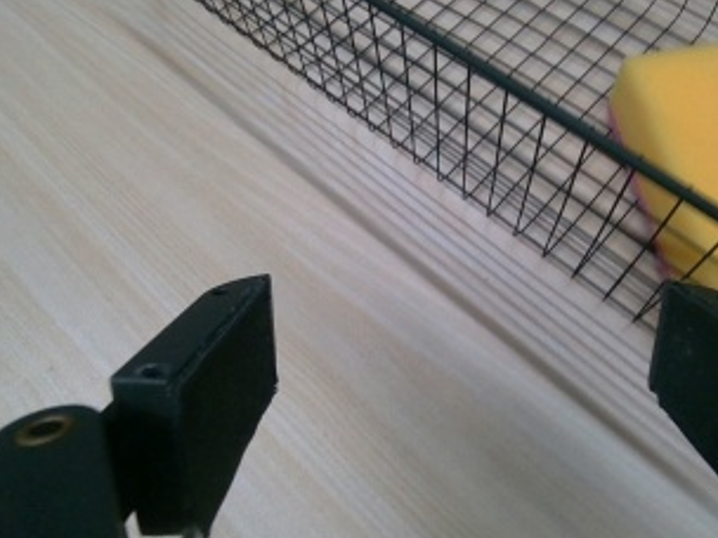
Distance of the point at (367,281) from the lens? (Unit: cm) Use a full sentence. The range from the camera to the point at (367,281) is 20.0 centimetres.
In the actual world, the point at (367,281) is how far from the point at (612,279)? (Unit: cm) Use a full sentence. The direct distance between the point at (367,281) and the point at (612,279) works out to 9.3 centimetres.
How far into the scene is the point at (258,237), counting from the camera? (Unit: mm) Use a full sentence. From the viewpoint of this photo, the point at (258,237) is 216 millimetres away.
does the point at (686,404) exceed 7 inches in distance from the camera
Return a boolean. False
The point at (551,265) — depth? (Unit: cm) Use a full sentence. Along the camera's viewing axis, the point at (551,265) is 19.0 centimetres out.
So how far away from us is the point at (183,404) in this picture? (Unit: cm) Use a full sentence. The camera is separated from the point at (183,404) by 6.7 centimetres.
